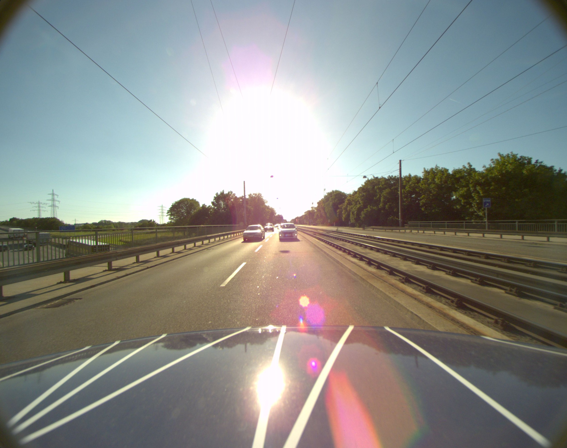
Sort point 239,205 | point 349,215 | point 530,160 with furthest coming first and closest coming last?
point 349,215 → point 239,205 → point 530,160

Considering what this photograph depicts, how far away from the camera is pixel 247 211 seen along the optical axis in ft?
207

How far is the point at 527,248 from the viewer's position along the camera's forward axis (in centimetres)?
1089

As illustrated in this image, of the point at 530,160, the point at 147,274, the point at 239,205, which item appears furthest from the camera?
the point at 239,205

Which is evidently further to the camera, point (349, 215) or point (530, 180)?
point (349, 215)

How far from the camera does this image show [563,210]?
62.3 ft

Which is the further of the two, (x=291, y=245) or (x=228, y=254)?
(x=291, y=245)

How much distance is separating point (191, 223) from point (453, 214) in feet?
258

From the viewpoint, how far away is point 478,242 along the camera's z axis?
1388 centimetres

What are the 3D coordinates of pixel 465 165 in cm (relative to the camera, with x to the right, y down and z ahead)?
(2376, -794, 2613)

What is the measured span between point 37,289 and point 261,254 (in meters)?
7.58

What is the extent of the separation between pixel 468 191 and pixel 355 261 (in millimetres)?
24047

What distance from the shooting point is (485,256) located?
7575 mm

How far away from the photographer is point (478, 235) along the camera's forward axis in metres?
18.7

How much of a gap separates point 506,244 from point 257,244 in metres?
16.5

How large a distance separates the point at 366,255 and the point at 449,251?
366 cm

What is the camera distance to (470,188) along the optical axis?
75.1 ft

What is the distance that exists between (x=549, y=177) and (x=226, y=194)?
54161 millimetres

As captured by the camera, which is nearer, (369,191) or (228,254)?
(228,254)

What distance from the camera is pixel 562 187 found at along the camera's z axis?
1727 centimetres

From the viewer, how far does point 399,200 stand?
3717cm

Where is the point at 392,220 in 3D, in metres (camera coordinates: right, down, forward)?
(20.19, -1.02, 37.27)

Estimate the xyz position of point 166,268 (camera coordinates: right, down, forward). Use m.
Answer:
(-4.79, 1.72, 8.08)
